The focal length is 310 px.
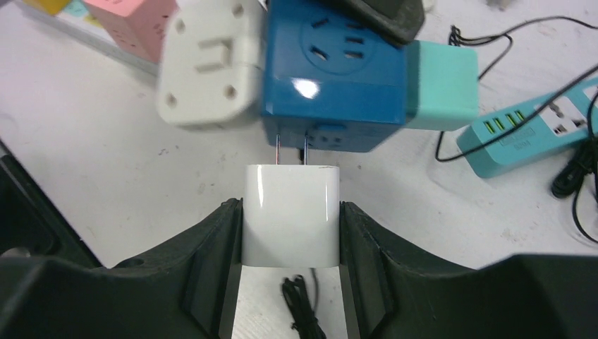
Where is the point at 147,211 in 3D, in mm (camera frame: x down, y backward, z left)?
(41, -291, 142)

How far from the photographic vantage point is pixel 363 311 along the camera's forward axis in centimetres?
9.1

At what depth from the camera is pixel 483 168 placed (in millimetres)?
272

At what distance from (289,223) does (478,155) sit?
0.736 feet

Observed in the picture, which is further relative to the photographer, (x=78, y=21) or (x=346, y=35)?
(x=78, y=21)

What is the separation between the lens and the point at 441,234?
263mm

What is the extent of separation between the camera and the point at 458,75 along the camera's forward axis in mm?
145

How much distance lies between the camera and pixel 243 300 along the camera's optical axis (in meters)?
0.254

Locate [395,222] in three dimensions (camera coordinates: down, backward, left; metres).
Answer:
(0.047, -0.271, -0.087)

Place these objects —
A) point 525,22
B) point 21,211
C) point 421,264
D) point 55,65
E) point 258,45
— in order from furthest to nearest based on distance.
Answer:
point 55,65, point 525,22, point 21,211, point 258,45, point 421,264

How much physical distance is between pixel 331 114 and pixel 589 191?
290 millimetres

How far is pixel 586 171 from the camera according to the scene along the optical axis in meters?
0.259

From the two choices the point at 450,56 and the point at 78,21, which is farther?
the point at 78,21

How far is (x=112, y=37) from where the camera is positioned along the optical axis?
32.0 cm

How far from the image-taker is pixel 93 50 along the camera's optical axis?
0.381 meters

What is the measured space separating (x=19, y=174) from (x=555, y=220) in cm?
52.0

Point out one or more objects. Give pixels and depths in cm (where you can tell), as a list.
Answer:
- white plug (290, 219): 12.2 cm
- prongs (278, 151)
